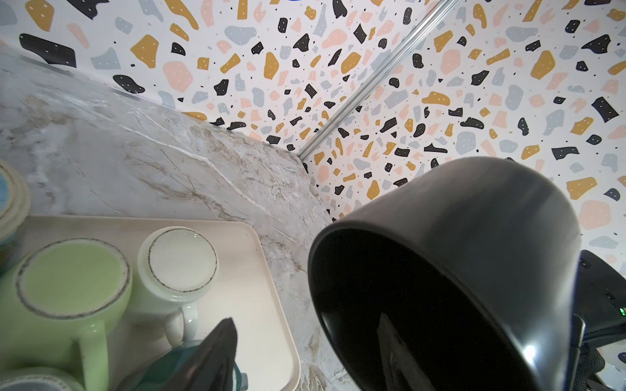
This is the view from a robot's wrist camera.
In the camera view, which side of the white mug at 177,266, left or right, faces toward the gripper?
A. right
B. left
A.
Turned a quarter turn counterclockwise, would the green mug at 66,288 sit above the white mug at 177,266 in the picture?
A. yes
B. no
B.
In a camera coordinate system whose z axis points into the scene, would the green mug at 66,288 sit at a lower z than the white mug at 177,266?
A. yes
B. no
A.
